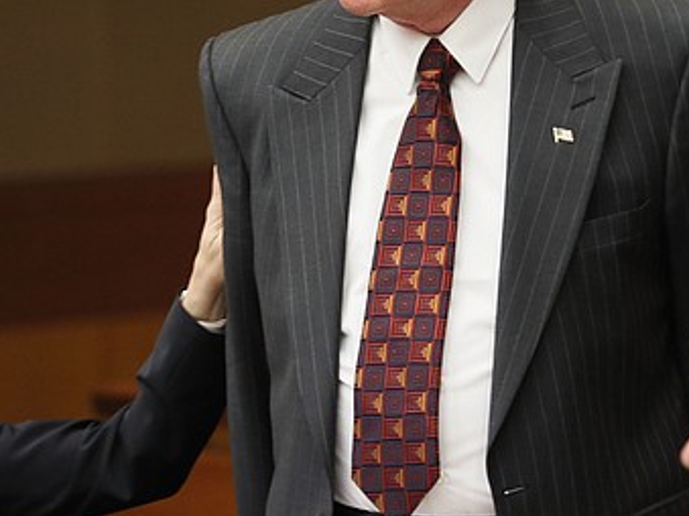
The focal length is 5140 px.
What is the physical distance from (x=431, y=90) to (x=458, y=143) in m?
0.09

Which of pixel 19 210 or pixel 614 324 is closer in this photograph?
pixel 614 324

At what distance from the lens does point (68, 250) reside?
11.8 m

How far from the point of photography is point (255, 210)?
19.1 feet

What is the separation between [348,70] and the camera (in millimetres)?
5785

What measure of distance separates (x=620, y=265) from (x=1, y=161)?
238 inches

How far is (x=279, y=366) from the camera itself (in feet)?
18.7

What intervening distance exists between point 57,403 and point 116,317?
1.33 feet

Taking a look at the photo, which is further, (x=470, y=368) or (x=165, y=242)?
(x=165, y=242)

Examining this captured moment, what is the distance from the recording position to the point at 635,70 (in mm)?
5612

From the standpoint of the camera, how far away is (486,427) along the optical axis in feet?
17.9

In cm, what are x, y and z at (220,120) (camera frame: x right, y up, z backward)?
(-14, 16, -596)

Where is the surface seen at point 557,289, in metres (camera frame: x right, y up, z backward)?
(0.23, -0.03, -5.45)

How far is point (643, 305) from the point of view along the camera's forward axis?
559 centimetres

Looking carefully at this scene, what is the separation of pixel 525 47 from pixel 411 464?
529mm

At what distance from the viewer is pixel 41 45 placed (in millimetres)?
11610

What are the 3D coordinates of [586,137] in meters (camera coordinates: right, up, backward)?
(0.26, 0.13, -5.54)

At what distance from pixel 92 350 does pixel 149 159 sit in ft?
1.61

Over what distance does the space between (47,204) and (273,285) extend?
602cm

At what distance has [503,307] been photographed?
5.46m

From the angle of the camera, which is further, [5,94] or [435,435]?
[5,94]
